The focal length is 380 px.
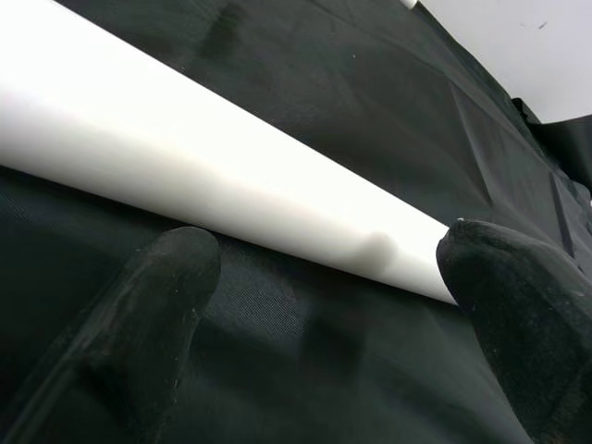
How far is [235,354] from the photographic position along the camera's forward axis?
10.9 cm

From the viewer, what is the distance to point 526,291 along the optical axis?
66mm

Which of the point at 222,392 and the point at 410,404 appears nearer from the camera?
the point at 222,392

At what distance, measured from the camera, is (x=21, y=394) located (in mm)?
53

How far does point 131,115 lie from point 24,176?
36 millimetres

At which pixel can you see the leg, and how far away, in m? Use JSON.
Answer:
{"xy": [213, 176], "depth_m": 0.099}

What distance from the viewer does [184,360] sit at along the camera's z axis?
80 mm

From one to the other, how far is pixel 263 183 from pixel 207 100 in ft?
0.09

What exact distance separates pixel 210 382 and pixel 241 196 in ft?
0.17

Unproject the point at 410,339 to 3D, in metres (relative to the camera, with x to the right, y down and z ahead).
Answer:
(0.042, 0.046, 0.148)

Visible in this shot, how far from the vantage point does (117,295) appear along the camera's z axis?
6.3 cm

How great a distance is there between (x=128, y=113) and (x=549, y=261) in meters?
0.09

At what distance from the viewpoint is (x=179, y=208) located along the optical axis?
3.97 inches

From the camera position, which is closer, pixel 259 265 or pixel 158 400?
pixel 158 400

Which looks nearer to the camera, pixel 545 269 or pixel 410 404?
pixel 545 269

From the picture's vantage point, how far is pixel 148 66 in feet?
0.30

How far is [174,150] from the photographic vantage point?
93 mm

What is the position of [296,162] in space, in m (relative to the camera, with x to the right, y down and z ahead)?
(-0.002, -0.018, 0.112)
